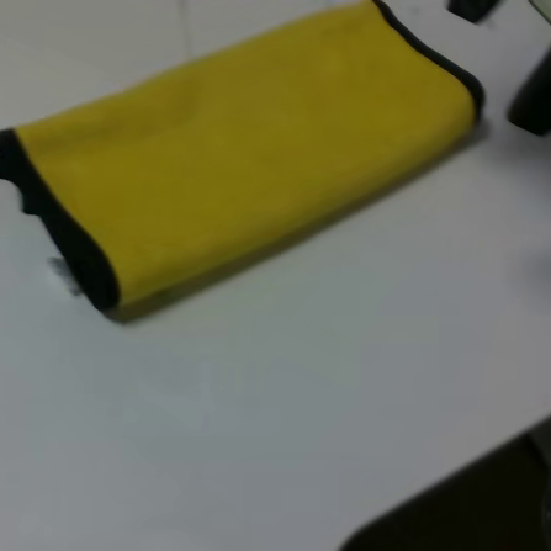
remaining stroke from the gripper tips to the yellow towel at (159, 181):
0.280m
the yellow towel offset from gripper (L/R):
left: 0.027m
